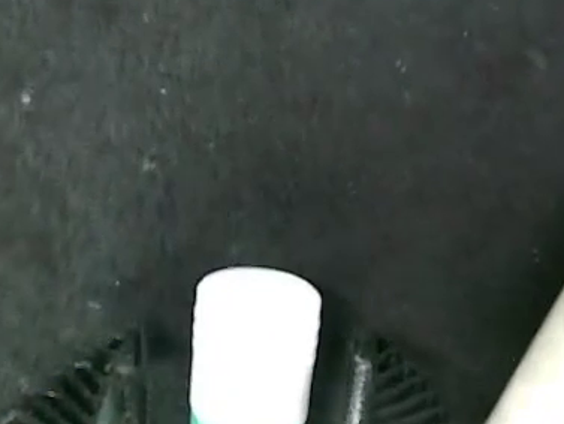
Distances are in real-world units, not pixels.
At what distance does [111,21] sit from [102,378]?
58 mm

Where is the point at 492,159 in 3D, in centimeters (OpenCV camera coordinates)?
(3.4, -0.8, 11.9)

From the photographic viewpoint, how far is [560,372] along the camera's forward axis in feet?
0.409

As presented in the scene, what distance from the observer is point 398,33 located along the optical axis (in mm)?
111

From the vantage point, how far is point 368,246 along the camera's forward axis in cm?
12.2

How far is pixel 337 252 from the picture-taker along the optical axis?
0.122 meters

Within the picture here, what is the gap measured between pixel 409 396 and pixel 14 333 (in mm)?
72

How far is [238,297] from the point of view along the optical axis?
0.104 metres

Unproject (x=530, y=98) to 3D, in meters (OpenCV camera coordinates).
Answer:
(0.039, -0.018, 0.116)

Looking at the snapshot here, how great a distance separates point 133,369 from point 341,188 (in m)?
0.048

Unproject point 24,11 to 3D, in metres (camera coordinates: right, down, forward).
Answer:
(-0.040, -0.031, 0.105)

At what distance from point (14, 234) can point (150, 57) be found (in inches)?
1.55

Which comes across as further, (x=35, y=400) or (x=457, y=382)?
(x=457, y=382)

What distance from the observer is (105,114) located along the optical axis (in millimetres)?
111

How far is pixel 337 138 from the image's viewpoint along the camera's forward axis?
115 mm

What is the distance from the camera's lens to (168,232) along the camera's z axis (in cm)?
11.8

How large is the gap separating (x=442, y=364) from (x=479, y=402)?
11mm

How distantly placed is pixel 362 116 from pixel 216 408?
53mm

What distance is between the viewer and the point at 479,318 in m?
0.128
